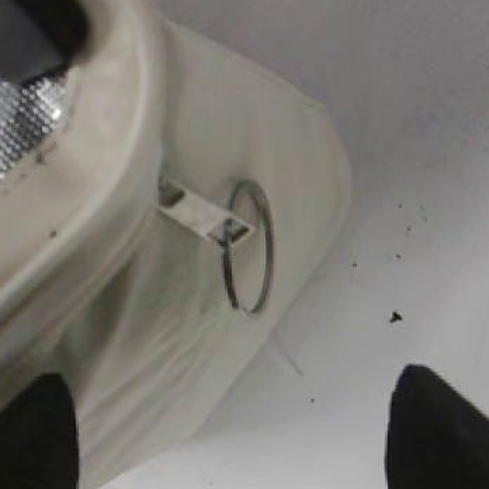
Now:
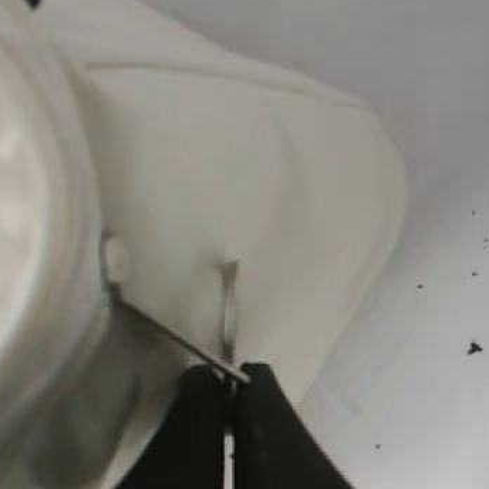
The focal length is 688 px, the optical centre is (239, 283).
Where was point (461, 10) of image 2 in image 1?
[399, 54]
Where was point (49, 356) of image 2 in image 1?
[115, 228]
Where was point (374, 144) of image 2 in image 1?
[327, 149]
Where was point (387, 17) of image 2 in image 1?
[342, 54]
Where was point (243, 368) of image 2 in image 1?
moved
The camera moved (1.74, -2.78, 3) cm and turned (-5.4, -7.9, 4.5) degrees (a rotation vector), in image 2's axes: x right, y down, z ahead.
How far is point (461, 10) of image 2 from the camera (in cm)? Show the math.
In image 1: (399, 54)
Lens distortion: small
Without the rotation = (399, 54) rotated by (5.4, 7.9, -4.5) degrees = (488, -49)
Shift in y = -49 - 10 = -59 px
Pixels from centre = -49 - 283 = -332 px
Depth = (focal length * move down - pixels from centre * move ahead) / shift = (688 * (-2.78) - (-332) * 3) / (-59) = (-1912.64 - (-996)) / (-59) = -916.64 / (-59) = 15.5 cm
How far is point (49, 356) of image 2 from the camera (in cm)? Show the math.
In image 1: (115, 228)
Lens distortion: small
Without the rotation = (115, 228) rotated by (5.4, 7.9, -4.5) degrees = (204, 170)
Shift in y = 170 - 356 = -186 px
Pixels from centre = 170 - 283 = -113 px
Depth = (focal length * move down - pixels from centre * move ahead) / shift = (688 * (-2.78) - (-113) * 3) / (-186) = (-1912.64 - (-339)) / (-186) = -1573.64 / (-186) = 8.5 cm
